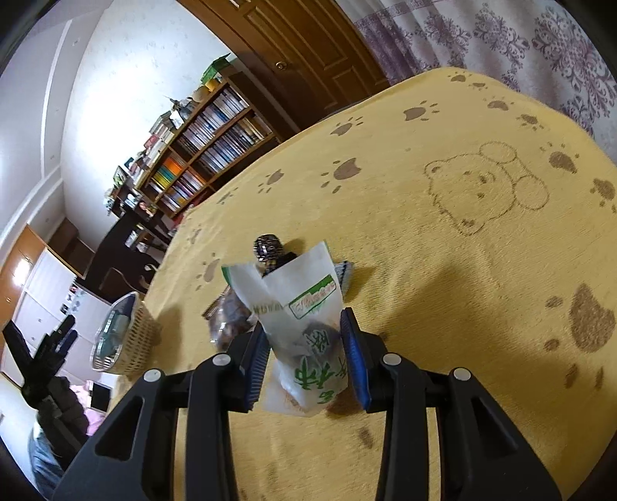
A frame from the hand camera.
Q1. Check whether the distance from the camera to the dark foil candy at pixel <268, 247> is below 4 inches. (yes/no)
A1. No.

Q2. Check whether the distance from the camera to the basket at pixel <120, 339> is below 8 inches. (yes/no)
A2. No.

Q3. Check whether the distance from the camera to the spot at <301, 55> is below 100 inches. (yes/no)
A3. Yes.

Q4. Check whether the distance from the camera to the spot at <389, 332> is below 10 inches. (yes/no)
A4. Yes.

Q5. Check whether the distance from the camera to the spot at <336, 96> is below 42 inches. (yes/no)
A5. No.

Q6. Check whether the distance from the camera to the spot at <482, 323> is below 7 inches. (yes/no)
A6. Yes.

